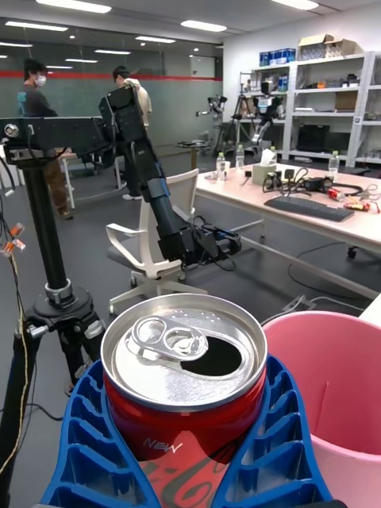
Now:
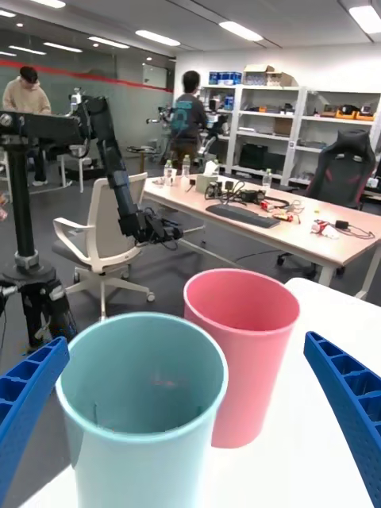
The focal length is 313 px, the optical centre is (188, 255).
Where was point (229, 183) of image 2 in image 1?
[290, 172]
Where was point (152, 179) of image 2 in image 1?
[205, 175]
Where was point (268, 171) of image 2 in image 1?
[335, 153]
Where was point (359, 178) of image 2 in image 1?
out of view
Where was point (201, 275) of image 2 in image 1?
[270, 324]
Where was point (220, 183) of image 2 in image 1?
[279, 173]
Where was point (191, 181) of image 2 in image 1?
[247, 173]
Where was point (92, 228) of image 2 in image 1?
[144, 232]
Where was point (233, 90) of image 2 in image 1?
[287, 68]
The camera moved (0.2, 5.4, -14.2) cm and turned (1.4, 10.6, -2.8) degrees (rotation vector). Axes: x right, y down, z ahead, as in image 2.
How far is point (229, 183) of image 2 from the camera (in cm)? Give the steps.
Match in image 1: (290, 172)
Lens distortion: small
Corrected for the turn = (290, 172) rotated by (-1.4, -10.6, 2.8) degrees = (232, 187)
Parallax in y = 187 - 183 = 4 px, too small to triangulate
Depth by eye: about 252.4 cm
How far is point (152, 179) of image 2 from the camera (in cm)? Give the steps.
Match in image 1: (205, 175)
Lens distortion: small
Corrected for the turn = (205, 175) rotated by (-1.4, -10.6, 2.8) degrees = (151, 182)
Parallax in y = 182 - 179 = 3 px, too small to triangulate
Depth by eye: about 265.0 cm
